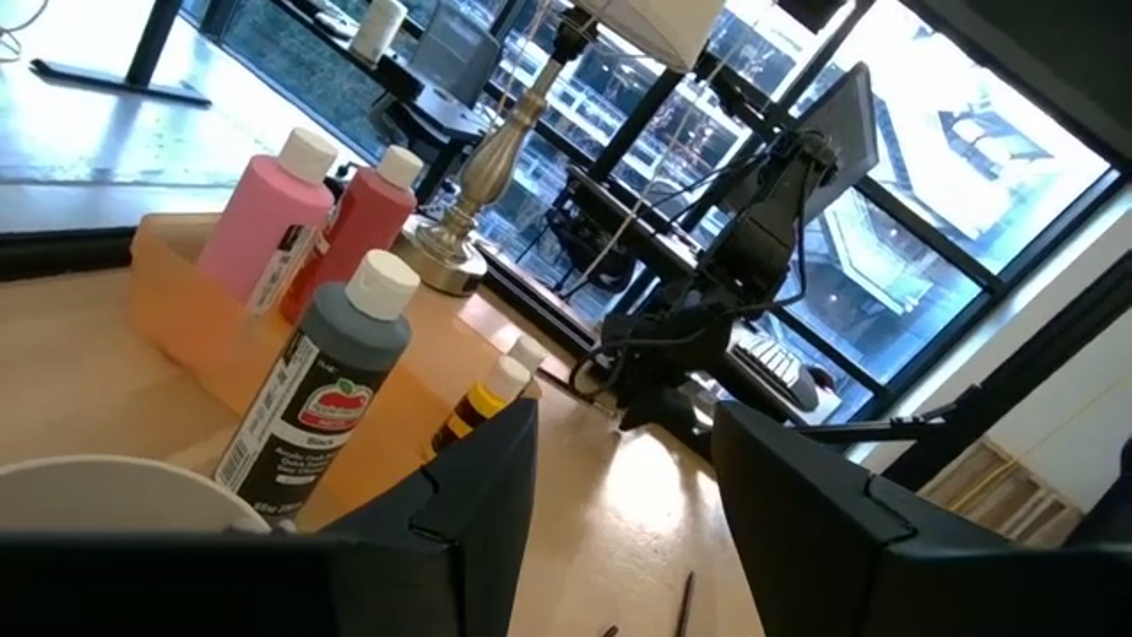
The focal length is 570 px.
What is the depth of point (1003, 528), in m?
3.153
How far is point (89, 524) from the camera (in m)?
0.156
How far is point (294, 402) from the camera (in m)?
0.265
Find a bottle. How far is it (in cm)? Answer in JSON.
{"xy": [344, 347], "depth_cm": 25.7}
